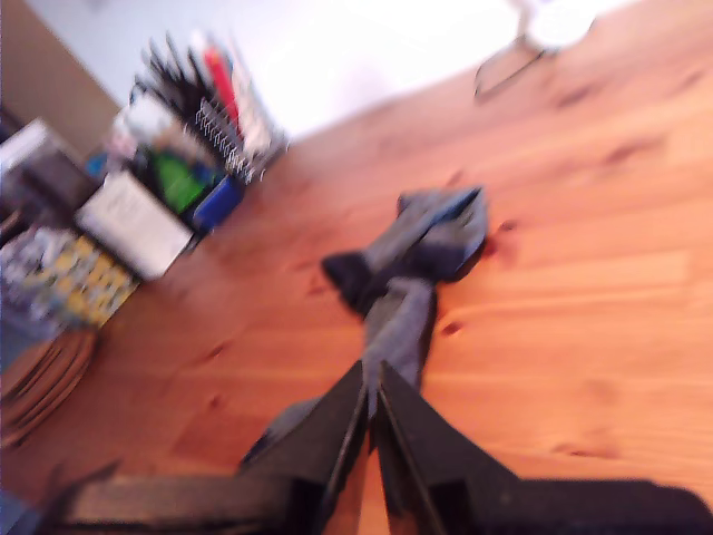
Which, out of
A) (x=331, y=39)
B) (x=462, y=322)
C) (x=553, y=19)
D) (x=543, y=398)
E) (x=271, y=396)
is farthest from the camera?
(x=331, y=39)

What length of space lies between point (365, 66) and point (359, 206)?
13.35 inches

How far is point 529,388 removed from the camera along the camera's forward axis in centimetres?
30.4

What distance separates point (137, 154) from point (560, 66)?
2.241ft

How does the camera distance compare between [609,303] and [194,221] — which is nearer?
[609,303]

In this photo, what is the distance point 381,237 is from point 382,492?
0.239 m

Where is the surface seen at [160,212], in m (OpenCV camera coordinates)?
(-0.349, -0.095, 0.878)

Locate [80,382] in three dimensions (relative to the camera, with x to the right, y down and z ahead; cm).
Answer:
(-39.7, 16.3, 71.7)

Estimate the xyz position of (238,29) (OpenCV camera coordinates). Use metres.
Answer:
(-0.215, -0.411, 0.880)

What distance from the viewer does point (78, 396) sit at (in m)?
0.688

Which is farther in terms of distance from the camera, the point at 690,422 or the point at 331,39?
the point at 331,39

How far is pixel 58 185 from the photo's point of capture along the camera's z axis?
0.811 m

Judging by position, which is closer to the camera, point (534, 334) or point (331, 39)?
point (534, 334)

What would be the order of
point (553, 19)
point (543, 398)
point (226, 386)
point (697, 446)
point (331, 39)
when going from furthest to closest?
point (331, 39), point (553, 19), point (226, 386), point (543, 398), point (697, 446)

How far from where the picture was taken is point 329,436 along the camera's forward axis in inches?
3.56

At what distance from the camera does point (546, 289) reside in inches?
13.86

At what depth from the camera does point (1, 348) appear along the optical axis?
809mm

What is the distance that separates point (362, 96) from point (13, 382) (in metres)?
0.697

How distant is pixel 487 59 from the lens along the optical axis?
2.428ft

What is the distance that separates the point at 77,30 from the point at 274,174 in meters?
0.513

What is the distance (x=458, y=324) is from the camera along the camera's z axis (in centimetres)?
37.6

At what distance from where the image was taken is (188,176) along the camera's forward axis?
2.977 ft

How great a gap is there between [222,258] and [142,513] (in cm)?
74.0
